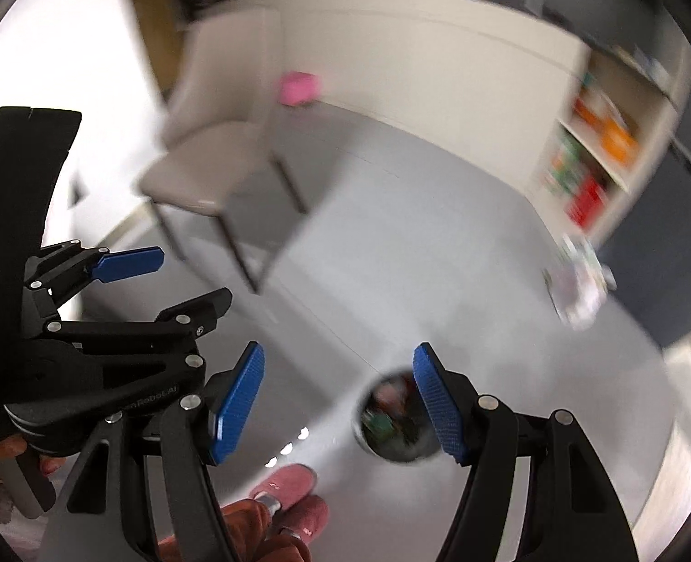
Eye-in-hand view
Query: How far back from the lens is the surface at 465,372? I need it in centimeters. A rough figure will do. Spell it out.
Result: Eighty-three centimetres
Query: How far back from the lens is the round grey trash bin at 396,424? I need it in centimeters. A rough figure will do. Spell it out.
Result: Sixty-six centimetres
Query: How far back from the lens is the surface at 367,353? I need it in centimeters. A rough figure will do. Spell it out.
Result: Eighty-eight centimetres
